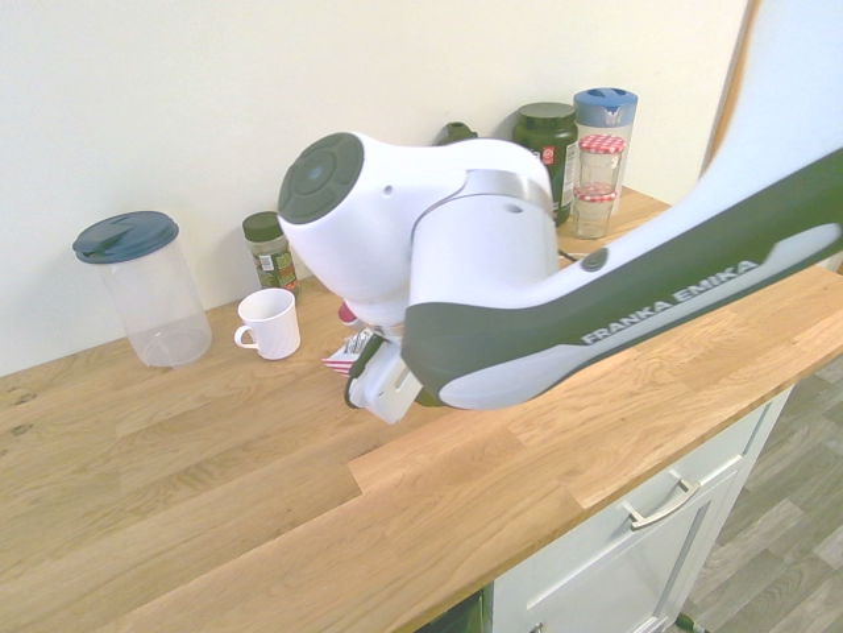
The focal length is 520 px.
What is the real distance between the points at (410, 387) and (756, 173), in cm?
34.6
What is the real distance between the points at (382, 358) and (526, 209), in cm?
19.8
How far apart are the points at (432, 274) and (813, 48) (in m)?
0.194
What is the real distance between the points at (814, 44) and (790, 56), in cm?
0.8
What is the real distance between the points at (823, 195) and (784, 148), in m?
0.023
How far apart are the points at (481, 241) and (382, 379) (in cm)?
19.3
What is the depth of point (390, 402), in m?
0.479
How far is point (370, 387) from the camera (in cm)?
44.9
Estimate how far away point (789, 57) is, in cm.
20.3
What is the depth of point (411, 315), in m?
0.310
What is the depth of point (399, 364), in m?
0.464
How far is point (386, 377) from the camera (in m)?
0.455
